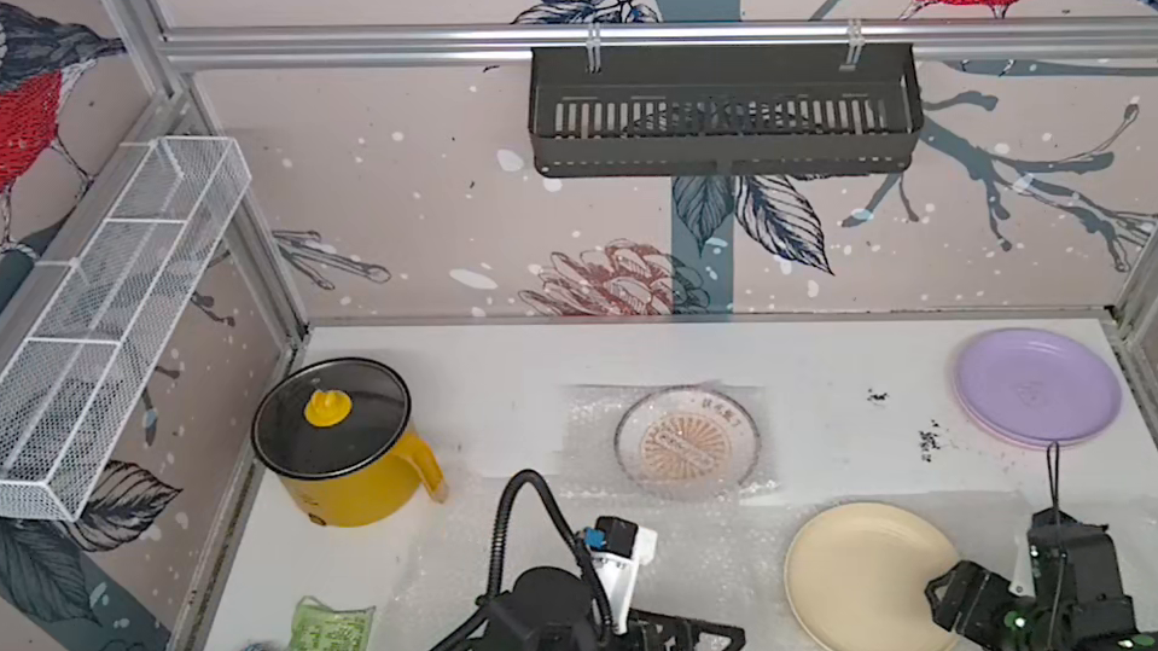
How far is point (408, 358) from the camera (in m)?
1.202
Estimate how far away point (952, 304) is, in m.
1.266
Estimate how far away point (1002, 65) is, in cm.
100.3
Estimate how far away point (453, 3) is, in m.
0.926
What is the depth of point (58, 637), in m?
0.812
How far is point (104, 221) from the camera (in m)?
0.824
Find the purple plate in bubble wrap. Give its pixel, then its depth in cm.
(1030, 388), 113.9 cm
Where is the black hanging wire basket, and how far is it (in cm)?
(632, 118), 108.0 cm
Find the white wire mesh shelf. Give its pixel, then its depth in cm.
(40, 434), 71.8 cm
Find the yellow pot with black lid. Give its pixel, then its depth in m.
(338, 443), 1.030 m
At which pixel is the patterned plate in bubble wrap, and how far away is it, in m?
(669, 442), 1.090 m
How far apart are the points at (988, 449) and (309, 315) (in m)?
0.945
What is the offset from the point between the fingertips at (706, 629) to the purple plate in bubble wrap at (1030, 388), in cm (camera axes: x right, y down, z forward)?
43.7, -21.7, 35.8
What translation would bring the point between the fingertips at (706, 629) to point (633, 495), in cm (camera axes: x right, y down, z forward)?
-7.4, -9.4, 21.8
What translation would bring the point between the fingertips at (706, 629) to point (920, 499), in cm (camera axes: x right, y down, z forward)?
26.0, -8.7, 23.9
